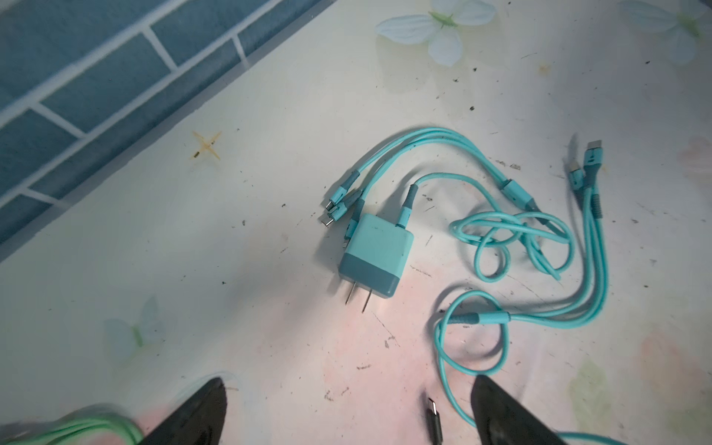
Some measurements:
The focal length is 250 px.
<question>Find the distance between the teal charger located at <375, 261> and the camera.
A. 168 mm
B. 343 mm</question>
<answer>A</answer>
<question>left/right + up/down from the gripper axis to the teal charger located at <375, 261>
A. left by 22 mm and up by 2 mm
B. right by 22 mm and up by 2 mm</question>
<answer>B</answer>
